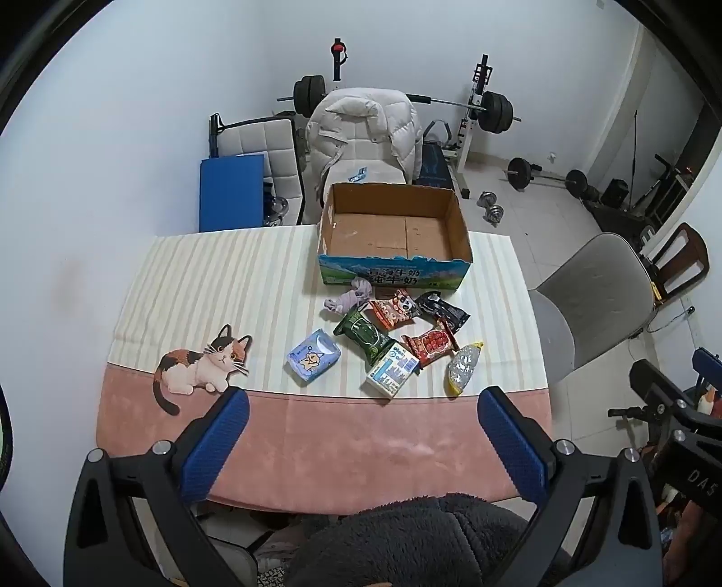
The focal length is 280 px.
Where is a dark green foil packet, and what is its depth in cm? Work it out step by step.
Location: (363, 337)
Edges: (342, 317), (383, 353)
Size in pixels = √((383 - 342)² + (353 - 317)²) = 55 px
Real size ≈ 11.2 cm
Distance = focal length · real size / size in pixels = 280 · 11.2 / 55 = 57.0 cm
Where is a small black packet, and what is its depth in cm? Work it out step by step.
Location: (440, 309)
Edges: (421, 294), (461, 326)
Size in pixels = √((461 - 421)² + (326 - 294)²) = 51 px
Real size ≈ 11.5 cm
Distance = focal length · real size / size in pixels = 280 · 11.5 / 51 = 63.1 cm
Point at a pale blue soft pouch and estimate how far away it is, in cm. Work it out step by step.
Location: (313, 356)
Edges: (295, 371), (333, 340)
Size in pixels = √((333 - 295)² + (371 - 340)²) = 49 px
Real size ≈ 9.9 cm
Distance = focal length · real size / size in pixels = 280 · 9.9 / 49 = 56.6 cm
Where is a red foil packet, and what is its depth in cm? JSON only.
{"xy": [429, 345], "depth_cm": 56.6}
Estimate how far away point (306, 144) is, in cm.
126.3
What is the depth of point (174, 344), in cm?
55.6
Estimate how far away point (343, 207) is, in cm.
71.0
